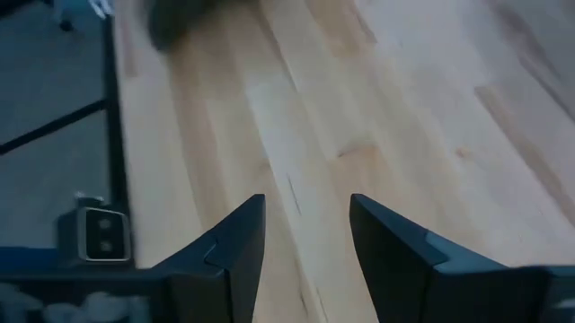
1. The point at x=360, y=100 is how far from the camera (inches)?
10.1 inches.
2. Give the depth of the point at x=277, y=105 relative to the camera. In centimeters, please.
27.6 centimeters.
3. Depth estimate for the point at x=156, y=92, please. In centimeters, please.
32.2 centimeters.
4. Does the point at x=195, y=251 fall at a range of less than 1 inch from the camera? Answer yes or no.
No.
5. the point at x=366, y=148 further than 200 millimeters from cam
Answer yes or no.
Yes.
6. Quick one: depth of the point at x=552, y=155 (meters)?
0.205 meters.
